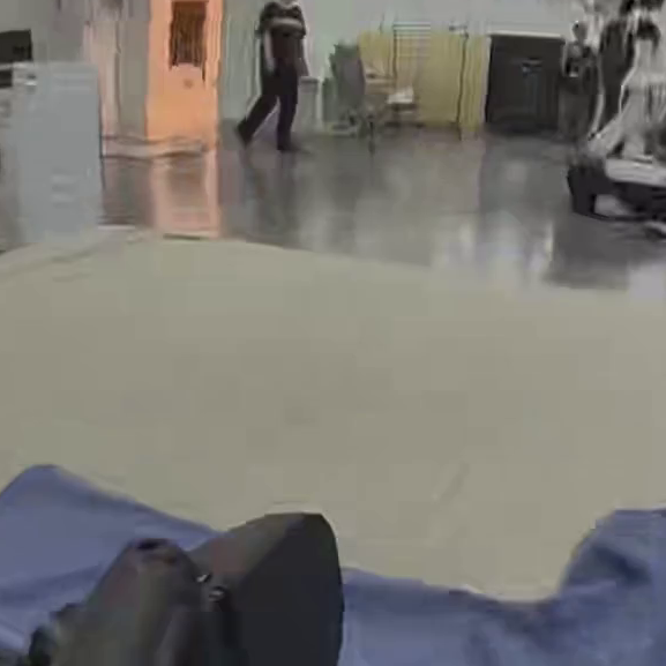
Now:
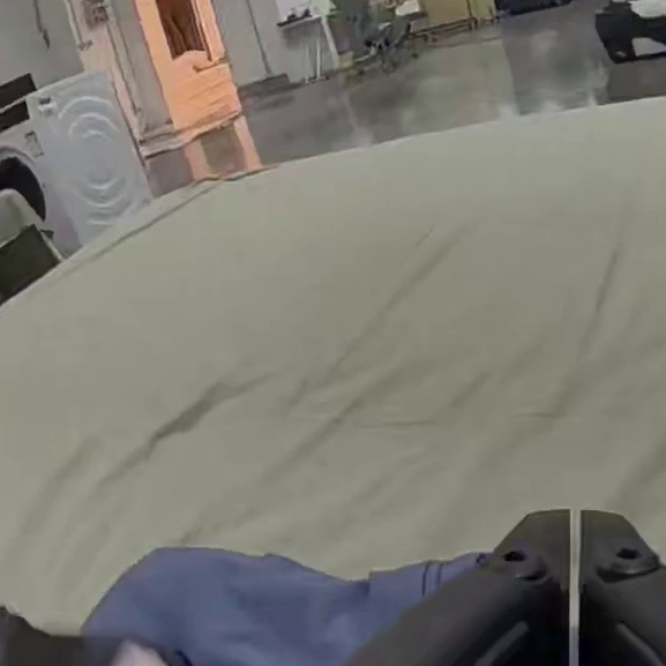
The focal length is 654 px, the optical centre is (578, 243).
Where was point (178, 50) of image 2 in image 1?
[177, 58]
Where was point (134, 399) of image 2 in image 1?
[19, 448]
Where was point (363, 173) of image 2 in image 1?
[290, 282]
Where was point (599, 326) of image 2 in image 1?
[436, 531]
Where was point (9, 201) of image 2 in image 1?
out of view
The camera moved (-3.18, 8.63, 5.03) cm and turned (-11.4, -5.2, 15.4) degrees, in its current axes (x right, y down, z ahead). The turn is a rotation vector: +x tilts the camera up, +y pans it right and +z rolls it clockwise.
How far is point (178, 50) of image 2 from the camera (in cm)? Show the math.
Match in image 1: (177, 58)
Lens distortion: too large to triangulate
Depth by eye: about 683.3 cm
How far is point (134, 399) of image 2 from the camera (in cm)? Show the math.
Match in image 1: (19, 448)
Lens distortion: too large to triangulate
Depth by eye: about 49.4 cm
